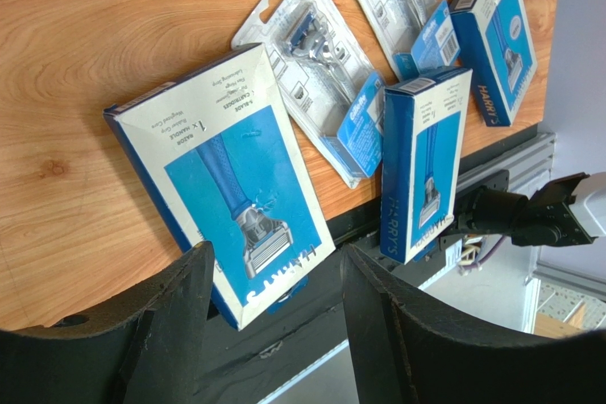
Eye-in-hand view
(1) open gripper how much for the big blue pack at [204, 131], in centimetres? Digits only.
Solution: 11.6
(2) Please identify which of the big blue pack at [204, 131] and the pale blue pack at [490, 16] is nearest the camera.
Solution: big blue pack
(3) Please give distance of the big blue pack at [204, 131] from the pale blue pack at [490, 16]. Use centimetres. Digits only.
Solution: 37.6
